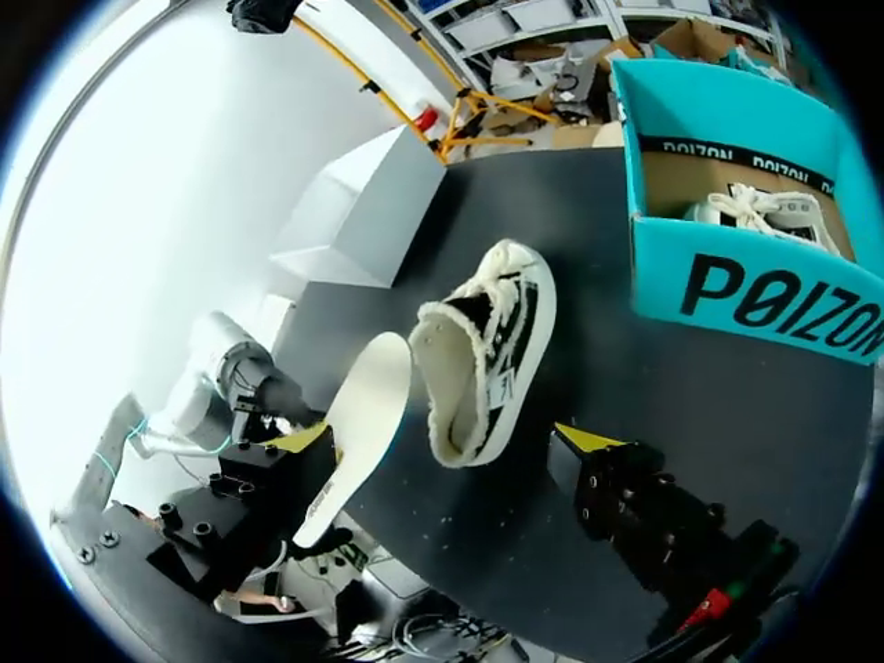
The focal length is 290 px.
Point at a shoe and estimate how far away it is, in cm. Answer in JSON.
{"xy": [493, 352], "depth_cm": 24.9}
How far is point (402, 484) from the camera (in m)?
0.348
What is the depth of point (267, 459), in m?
0.069
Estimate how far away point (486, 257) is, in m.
0.319
